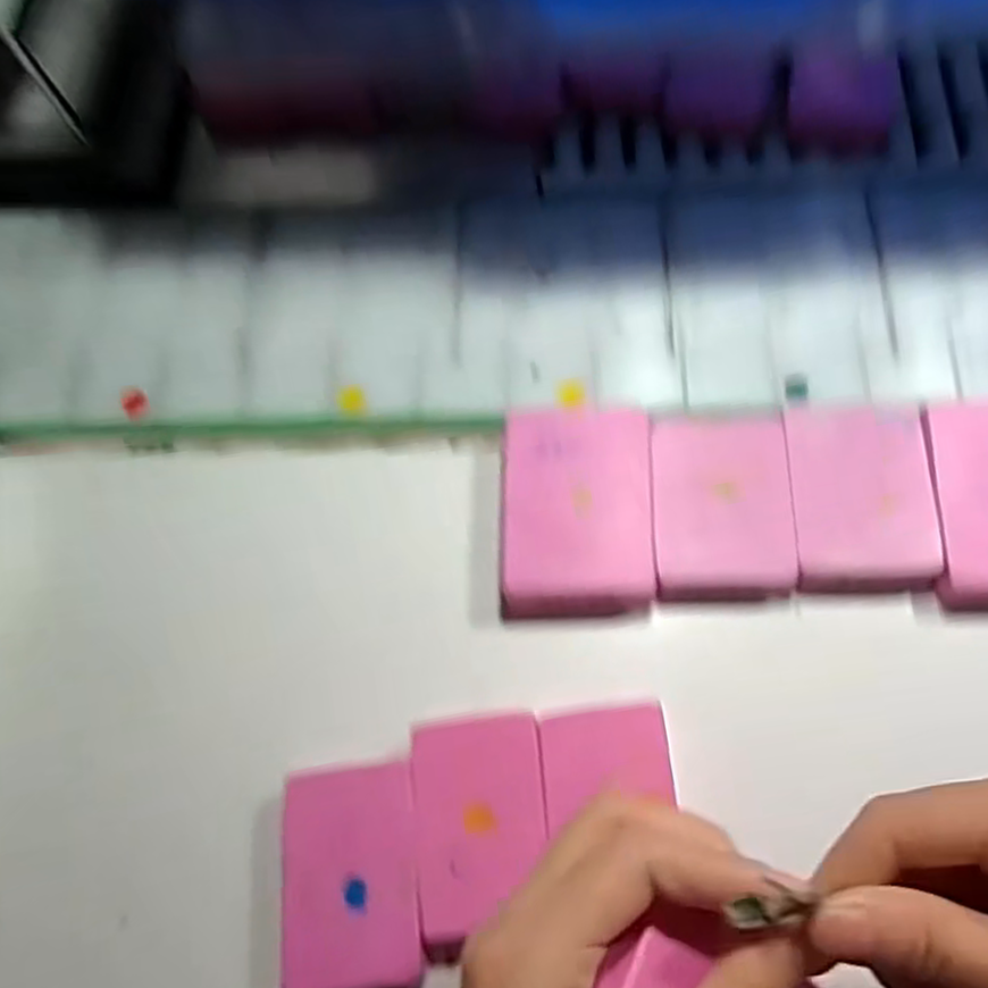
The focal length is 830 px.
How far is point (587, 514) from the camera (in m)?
0.319
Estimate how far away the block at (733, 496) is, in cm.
32.8
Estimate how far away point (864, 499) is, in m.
0.321
